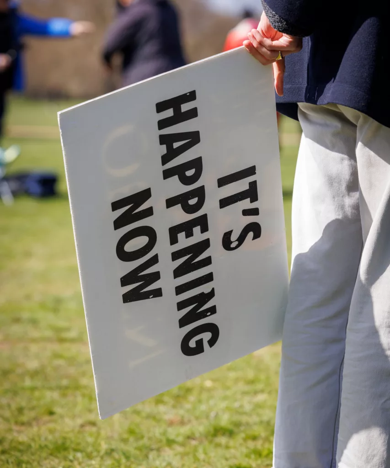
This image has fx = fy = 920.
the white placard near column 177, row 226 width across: 0.38 metres
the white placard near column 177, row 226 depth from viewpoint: 1.66 metres
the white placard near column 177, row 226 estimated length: 0.59 metres
